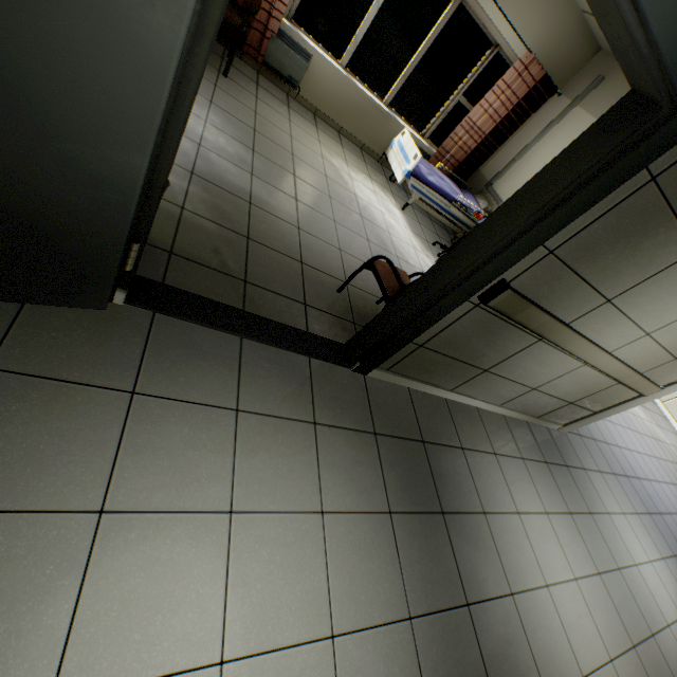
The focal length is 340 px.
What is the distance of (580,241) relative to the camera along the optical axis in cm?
183

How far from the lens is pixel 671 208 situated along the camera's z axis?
172 cm

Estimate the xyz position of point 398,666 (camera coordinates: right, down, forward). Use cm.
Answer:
(28, 155, 160)

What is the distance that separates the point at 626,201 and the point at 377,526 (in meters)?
2.14

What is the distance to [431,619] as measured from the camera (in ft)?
6.03

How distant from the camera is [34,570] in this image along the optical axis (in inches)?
43.0

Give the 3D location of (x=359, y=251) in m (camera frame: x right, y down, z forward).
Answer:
(0.23, -0.98, 3.80)

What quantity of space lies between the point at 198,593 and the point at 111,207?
1.49 m

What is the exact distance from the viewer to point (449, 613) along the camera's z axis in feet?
6.32

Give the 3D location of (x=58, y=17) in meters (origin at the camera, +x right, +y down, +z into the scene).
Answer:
(-0.67, -0.76, 0.81)

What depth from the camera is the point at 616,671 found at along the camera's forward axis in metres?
2.50

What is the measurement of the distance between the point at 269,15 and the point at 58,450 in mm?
5716

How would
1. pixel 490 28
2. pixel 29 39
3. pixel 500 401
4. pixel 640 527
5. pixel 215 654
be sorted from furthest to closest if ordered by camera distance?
pixel 490 28 > pixel 640 527 > pixel 500 401 > pixel 215 654 > pixel 29 39

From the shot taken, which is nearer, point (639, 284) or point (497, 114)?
point (639, 284)

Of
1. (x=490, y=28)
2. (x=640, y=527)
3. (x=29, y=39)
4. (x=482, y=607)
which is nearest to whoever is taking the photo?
(x=29, y=39)

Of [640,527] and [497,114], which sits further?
[497,114]

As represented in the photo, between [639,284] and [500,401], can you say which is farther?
[500,401]

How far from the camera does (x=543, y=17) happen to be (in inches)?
196

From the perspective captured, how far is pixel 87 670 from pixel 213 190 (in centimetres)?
285

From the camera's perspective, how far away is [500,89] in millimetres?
5516

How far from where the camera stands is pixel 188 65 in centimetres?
104

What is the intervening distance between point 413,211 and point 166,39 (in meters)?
5.56

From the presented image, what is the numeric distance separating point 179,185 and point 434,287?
2.04m
